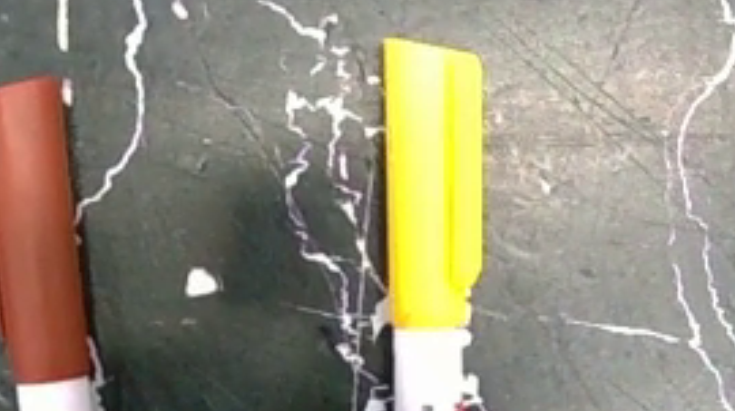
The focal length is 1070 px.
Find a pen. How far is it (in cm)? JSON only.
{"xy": [25, 208], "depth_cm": 14.7}
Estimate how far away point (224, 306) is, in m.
0.159
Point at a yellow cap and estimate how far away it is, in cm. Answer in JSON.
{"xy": [431, 83], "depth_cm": 14.7}
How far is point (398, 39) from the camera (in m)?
0.157
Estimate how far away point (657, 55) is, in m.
0.159
